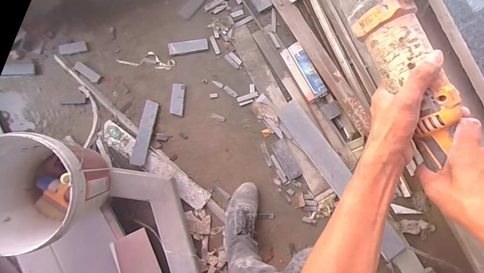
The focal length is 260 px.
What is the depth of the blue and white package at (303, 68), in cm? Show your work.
Opposite edges: (289, 46), (320, 97)
Real size ≈ 25.4 cm
Size in the image = √((320 - 289)² + (97 - 46)²) = 60 px
Distance = focal length × real size / size in the image = 260 × 25.4 / 60 = 110.1 cm
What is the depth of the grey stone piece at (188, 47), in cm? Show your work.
Opposite edges: (168, 49), (208, 44)
Real size ≈ 17.3 cm
Size in the image = √((208 - 168)² + (49 - 44)²) = 40 px
Distance = focal length × real size / size in the image = 260 × 17.3 / 40 = 112.5 cm
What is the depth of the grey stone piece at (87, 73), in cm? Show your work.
Opposite edges: (74, 64), (100, 80)
Real size ≈ 12.7 cm
Size in the image = √((100 - 74)² + (80 - 64)²) = 31 px
Distance = focal length × real size / size in the image = 260 × 12.7 / 31 = 106.5 cm
